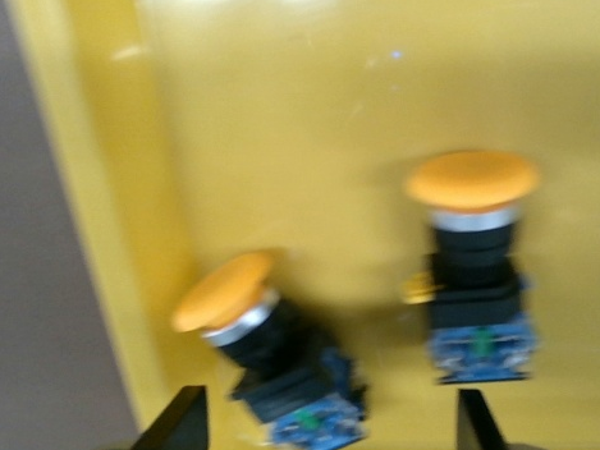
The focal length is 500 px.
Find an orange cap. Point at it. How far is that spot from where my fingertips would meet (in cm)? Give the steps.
Where the fingertips would meet: at (336, 405), depth: about 16.4 cm
Orange cap: at (230, 290), depth: about 17.6 cm
Ahead = object depth - fingertip depth = 17.6 - 16.4 = 1.2 cm
Right of the fingertips: about -3.8 cm
Down from the fingertips: about -3.7 cm
Distance = sqrt(ahead^2 + right^2 + down^2) = sqrt(1.2^2 + (-3.8)^2 + (-3.7)^2) = 5.4 cm
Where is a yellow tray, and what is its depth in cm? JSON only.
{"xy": [244, 96], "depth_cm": 17.3}
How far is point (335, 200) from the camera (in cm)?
18.5
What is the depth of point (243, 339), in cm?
17.6
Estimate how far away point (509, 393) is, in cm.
21.1
